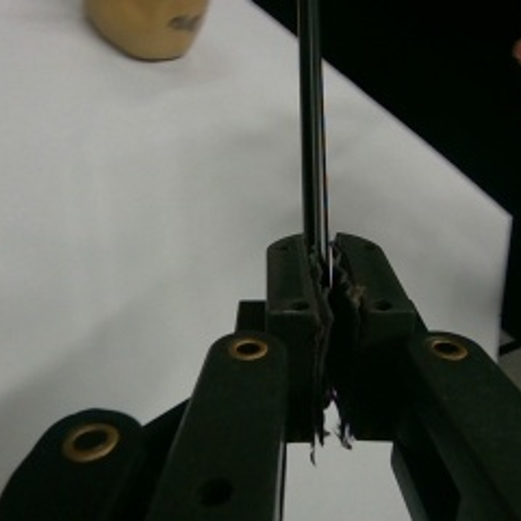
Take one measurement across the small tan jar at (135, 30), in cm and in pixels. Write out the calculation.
Physical size ≈ 7.0 cm
Opposite edges: (98, 30), (198, 30)
Size in the image = 198 - 98 = 100 px
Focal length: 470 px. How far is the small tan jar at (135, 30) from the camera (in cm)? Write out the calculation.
Depth = focal length · physical size / size in the image = 470 · 7.0 / 100 = 32.9 cm
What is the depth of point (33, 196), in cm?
21.1
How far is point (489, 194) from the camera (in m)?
0.545
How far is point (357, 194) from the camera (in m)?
0.370
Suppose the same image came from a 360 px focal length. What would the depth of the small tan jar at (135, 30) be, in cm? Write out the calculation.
Depth = focal length · physical size / size in the image = 360 · 7.0 / 100 = 25.2 cm
